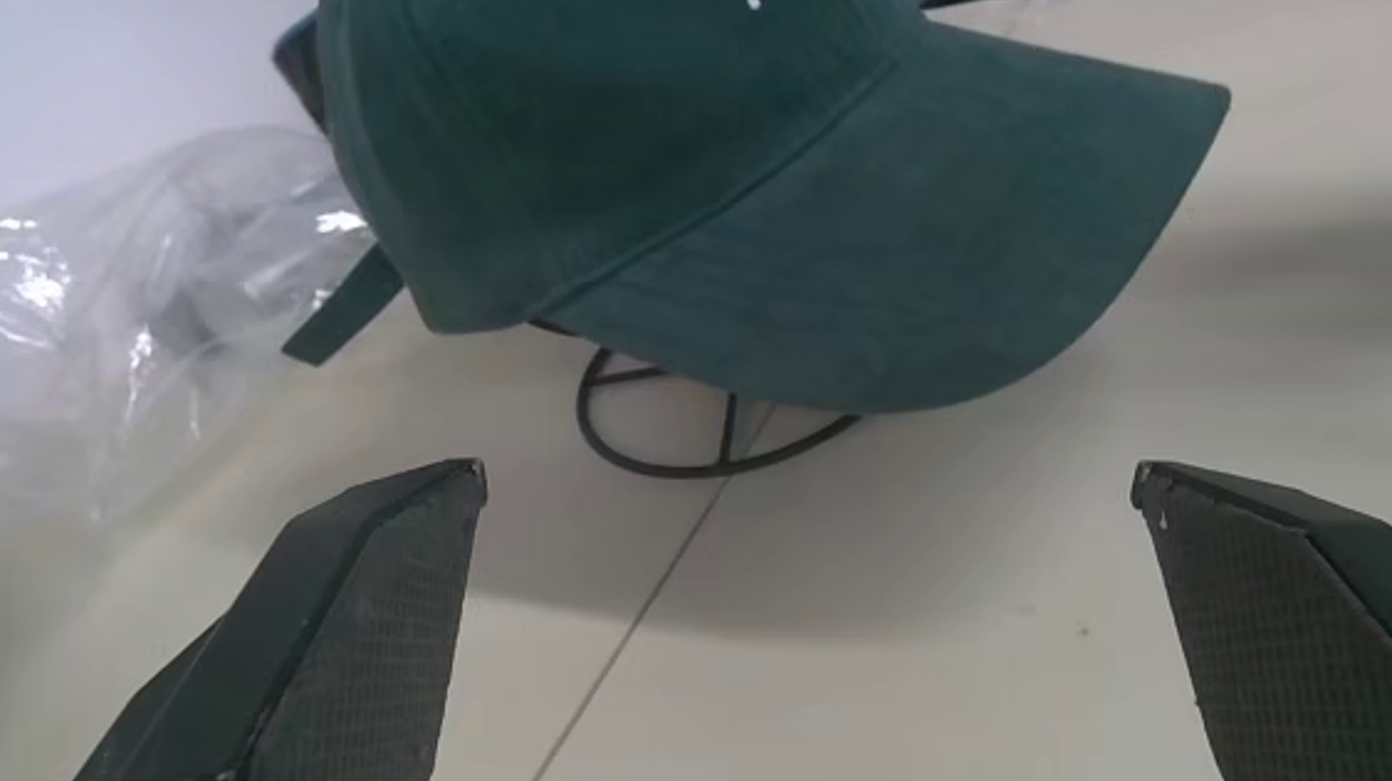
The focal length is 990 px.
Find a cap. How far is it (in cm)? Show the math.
Pixel: (646, 102)
Edge pixels: (322, 9), (1181, 193)
Apparent span = sqrt((1181 - 322)^2 + (193 - 9)^2) = 878 px
True span: about 23.1 cm
Depth = focal length * true span / apparent span = 990 * 23.1 / 878 = 26.0 cm
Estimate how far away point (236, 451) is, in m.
0.427
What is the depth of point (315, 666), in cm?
6.4
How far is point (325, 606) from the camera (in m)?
0.067
